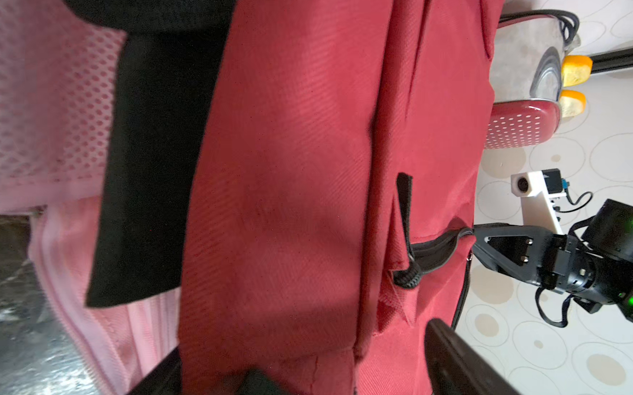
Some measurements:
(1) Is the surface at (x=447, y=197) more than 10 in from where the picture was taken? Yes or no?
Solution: no
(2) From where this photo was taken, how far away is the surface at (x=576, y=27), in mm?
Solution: 393 mm
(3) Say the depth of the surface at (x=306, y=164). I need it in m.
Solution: 0.064 m
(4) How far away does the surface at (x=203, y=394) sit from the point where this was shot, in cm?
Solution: 6.2 cm
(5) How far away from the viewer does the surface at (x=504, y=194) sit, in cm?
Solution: 68.2 cm
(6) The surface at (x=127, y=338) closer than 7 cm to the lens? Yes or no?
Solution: no
